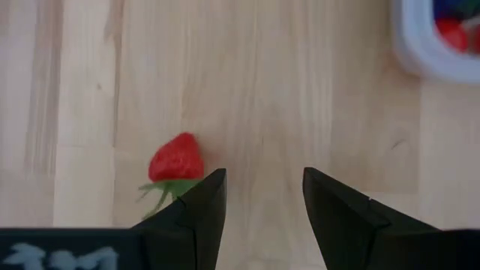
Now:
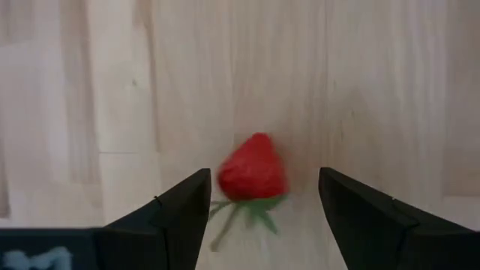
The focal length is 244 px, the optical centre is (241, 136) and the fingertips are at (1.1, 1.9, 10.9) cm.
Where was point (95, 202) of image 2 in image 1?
[47, 191]
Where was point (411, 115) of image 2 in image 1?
[309, 126]
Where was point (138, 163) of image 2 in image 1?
[93, 155]
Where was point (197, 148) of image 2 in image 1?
[148, 145]
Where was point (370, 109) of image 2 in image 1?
[282, 120]
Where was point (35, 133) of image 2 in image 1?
out of view
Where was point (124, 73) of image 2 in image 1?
[91, 78]
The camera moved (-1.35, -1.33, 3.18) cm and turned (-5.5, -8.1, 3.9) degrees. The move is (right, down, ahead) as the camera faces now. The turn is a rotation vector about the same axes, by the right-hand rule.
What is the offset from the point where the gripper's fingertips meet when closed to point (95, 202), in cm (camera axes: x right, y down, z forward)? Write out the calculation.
In image 1: (47, 191)
Lens distortion: small
With the camera's turn undone = (47, 191) rotated by (5.5, 8.1, -3.9) degrees = (104, 173)
Disparity in y = 173 - 202 = -29 px
Pixels from centre = 173 - 136 = 37 px
Depth = (focal length * move down - pixels from centre * move ahead) / disparity = (244 * (-1.33) - 37 * 3.18) / (-29) = (-324.52 - 117.66) / (-29) = -442.18 / (-29) = 15.2 cm
Right of the camera = (x - centre x) * depth / focal length = (95 - 241) * 15.2 / 244 = -9.1 cm
Down from the camera = (y - centre y) * depth / focal length = (202 - 136) * 15.2 / 244 = 4.1 cm
Offset = (right, down, depth) - fingertips = (-9.1, 4.1, 15.2) - (1.1, 1.9, 10.9) = (-10.2, 2.2, 4.3) cm
Between the fingers? no
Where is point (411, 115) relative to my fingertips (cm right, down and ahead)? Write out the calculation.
In image 1: (309, 126)
Lens distortion: small
With the camera's turn undone = (309, 126) rotated by (5.5, 8.1, -3.9) degrees = (347, 95)
Disparity in x = 347 - 411 = -64 px
Pixels from centre = 347 - 241 = 106 px
Depth = (focal length * move right - pixels from centre * move ahead) / disparity = (244 * (-1.35) - 106 * 3.18) / (-64) = (-329.4 - 337.08) / (-64) = -666.48 / (-64) = 10.4 cm
Right of the camera: about 7.4 cm
Down from the camera: about -0.9 cm
Offset = (right, down, depth) - fingertips = (7.4, -0.9, 10.4) - (1.1, 1.9, 10.9) = (6.3, -2.8, -0.5) cm
Between the fingers? no
